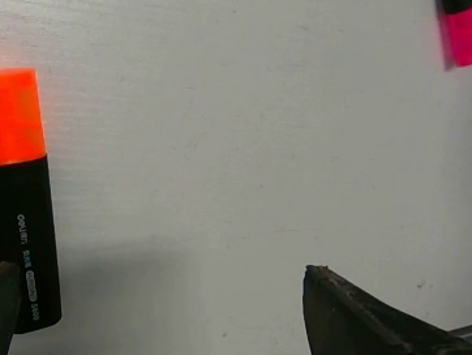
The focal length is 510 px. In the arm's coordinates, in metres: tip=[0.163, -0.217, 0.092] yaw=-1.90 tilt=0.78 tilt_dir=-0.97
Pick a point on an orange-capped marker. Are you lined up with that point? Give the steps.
Orange-capped marker: at (8, 149)
Where the gripper would land, going straight down: (68, 212)
Gap right in the picture ≈ -0.025 m
Gap up in the picture ≈ 0.030 m
Picture right, in the arm's axes = (cos(yaw), sin(yaw)) = (cos(-1.90), sin(-1.90)) = (-0.323, -0.946)
Picture up, in the arm's axes = (-sin(yaw), cos(yaw)) = (0.946, -0.323)
Move = gap right · picture right + gap up · picture up = -0.025 · (-0.323, -0.946) + 0.030 · (0.946, -0.323) = (0.036, 0.014) m
Target = tip + move = (0.163, -0.217) + (0.036, 0.014) = (0.199, -0.203) m
Distance to move = √(0.036² + 0.014²) = 0.039 m
Lined up (within 0.02 m)? 0.039 ≥ 0.02, so no
